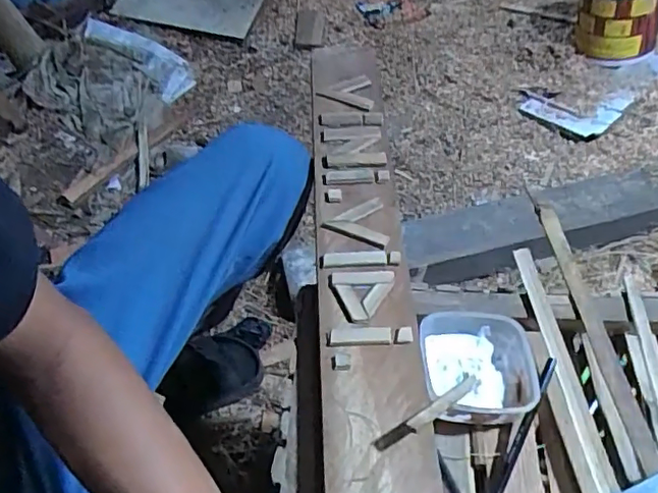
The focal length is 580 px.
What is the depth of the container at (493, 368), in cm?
50.8
